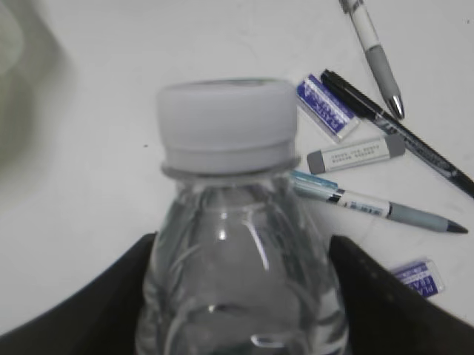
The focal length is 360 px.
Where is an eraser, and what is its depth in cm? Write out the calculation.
Location: (336, 120)
Edges: (300, 83), (349, 132)
Apparent span = sqrt((349 - 300)^2 + (132 - 83)^2) = 69 px
True span ≈ 4.8 cm
Depth = focal length * true span / apparent span = 360 * 4.8 / 69 = 25.0 cm
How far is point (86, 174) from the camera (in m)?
0.247
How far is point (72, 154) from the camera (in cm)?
24.8
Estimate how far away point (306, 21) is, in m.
0.264
